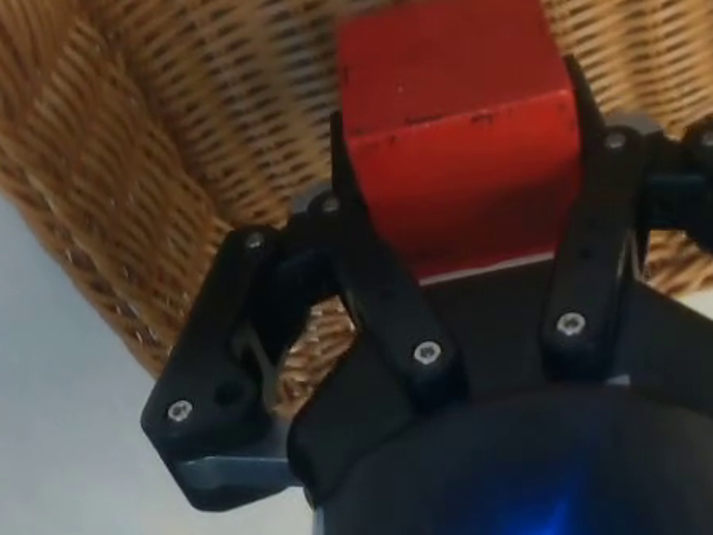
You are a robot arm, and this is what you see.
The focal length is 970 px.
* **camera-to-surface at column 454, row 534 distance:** 10.9cm
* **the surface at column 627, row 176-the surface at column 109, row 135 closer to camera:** The surface at column 627, row 176
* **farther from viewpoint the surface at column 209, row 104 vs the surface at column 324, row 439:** The surface at column 209, row 104
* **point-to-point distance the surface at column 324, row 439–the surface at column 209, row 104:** 18.5cm
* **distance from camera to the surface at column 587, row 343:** 13.3cm
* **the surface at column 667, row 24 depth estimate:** 30.0cm
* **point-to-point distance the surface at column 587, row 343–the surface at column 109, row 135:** 18.6cm
